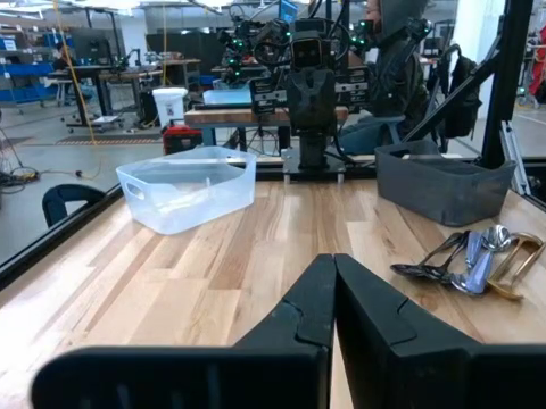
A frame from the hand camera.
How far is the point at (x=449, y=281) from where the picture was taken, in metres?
That's 0.386 metres.
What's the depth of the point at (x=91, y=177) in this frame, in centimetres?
Roughly 353.4 centimetres.
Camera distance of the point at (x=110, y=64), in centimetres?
Maybe 512.1 centimetres.
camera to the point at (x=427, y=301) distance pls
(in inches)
The point at (x=427, y=301) sits about 14.5 inches away.
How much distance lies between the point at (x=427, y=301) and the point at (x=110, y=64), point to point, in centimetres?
Just about 565.4 centimetres.
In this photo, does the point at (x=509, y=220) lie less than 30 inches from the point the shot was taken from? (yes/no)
yes
